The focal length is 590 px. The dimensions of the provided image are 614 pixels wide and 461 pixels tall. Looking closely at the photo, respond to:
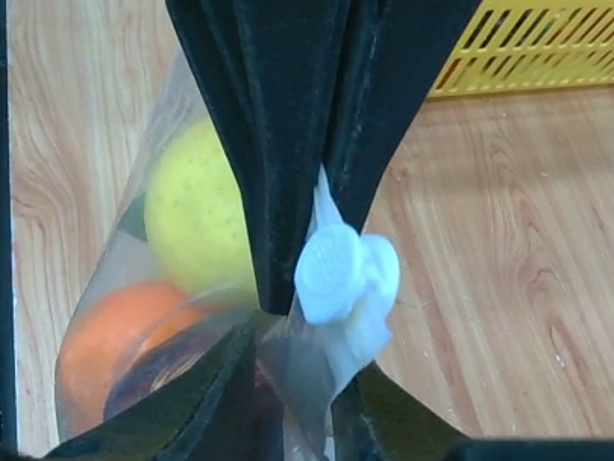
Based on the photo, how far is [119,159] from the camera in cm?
41.2

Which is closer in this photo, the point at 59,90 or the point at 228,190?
the point at 228,190

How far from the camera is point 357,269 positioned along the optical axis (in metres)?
0.09

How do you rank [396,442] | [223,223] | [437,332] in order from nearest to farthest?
[396,442] → [223,223] → [437,332]

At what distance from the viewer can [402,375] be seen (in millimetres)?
380

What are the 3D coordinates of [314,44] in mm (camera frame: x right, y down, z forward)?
(1, -27, 88)

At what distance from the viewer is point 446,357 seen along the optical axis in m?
0.39

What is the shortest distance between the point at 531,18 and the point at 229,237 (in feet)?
1.16

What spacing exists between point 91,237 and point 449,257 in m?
0.25

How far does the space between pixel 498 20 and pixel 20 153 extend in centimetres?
34.4

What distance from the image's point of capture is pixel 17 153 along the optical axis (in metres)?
0.40

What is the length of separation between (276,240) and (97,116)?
0.35 m

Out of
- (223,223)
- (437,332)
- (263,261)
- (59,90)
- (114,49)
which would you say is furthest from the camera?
(114,49)

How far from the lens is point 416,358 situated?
0.39m

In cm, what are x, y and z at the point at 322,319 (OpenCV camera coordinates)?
(0.2, 1.3, 8.7)

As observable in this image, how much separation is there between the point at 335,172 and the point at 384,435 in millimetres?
47

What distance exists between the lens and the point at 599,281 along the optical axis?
1.492 feet

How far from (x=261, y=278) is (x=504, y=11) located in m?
0.36

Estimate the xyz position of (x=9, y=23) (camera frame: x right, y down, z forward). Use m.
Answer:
(-0.222, -0.155, 0.450)

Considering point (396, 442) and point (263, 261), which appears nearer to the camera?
point (396, 442)

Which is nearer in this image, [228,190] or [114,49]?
[228,190]

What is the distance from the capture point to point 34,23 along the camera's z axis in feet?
1.49

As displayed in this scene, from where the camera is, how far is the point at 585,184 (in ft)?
1.65
